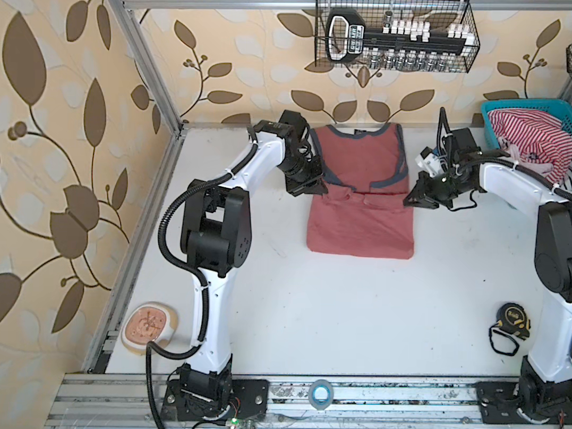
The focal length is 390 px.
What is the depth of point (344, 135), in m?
1.205
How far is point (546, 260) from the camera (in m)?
0.555
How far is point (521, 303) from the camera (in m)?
0.848
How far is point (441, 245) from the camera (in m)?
0.964
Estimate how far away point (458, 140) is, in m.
0.813
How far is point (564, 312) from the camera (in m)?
0.568
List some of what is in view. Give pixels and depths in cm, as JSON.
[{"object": "black tape measure", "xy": [512, 318], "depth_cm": 83.1}]
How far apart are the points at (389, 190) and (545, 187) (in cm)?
49.4
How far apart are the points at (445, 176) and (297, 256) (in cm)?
40.0
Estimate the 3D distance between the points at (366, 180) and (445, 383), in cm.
51.8
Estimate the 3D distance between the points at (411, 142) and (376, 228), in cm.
33.9
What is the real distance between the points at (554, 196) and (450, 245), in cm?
42.4
